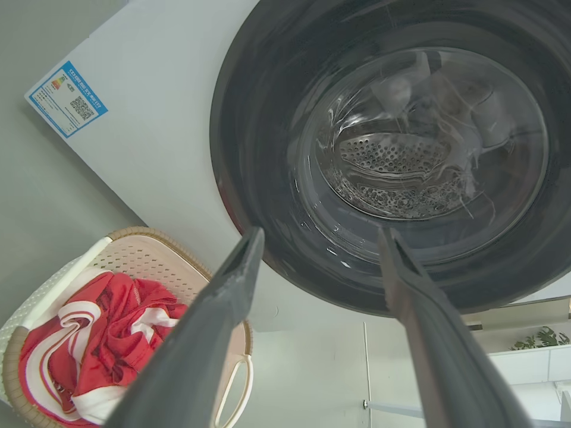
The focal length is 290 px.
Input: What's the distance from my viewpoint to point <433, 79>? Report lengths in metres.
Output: 0.289 m.
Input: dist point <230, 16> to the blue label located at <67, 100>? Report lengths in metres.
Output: 0.249 m.
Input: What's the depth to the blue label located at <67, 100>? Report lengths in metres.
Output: 0.402 m.
